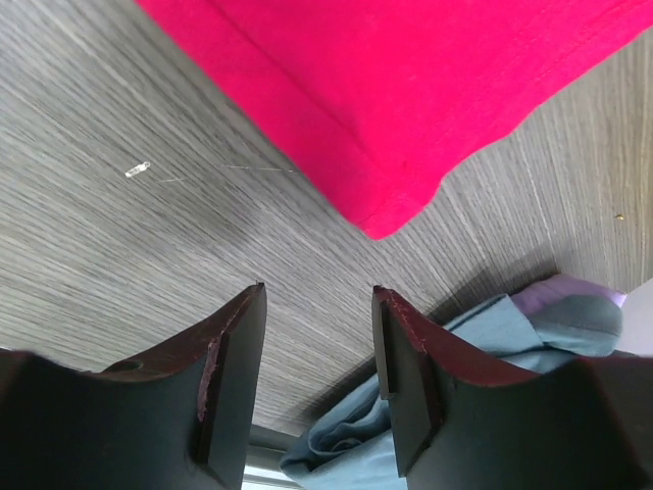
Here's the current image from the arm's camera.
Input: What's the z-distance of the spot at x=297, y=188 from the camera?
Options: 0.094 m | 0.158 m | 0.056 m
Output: 0.158 m
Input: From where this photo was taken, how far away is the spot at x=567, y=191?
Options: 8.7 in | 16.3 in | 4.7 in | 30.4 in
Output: 8.7 in
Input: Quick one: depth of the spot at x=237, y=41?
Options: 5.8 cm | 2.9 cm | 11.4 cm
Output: 11.4 cm
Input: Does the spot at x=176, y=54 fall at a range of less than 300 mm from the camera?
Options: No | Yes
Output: Yes
